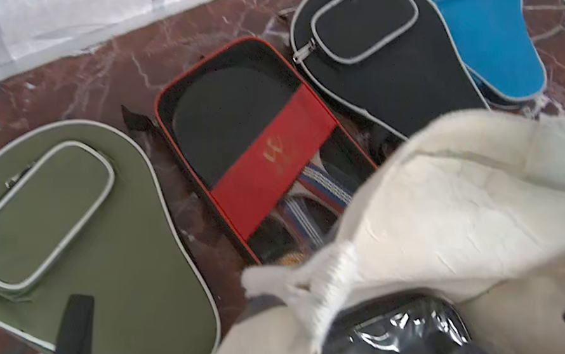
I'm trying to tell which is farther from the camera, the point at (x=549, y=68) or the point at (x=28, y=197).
the point at (x=549, y=68)
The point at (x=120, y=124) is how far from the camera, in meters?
0.469 m
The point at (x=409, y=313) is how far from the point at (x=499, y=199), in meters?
0.184 m
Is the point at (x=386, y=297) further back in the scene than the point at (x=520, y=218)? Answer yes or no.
yes
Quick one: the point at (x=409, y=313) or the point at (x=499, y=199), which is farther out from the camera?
the point at (x=409, y=313)
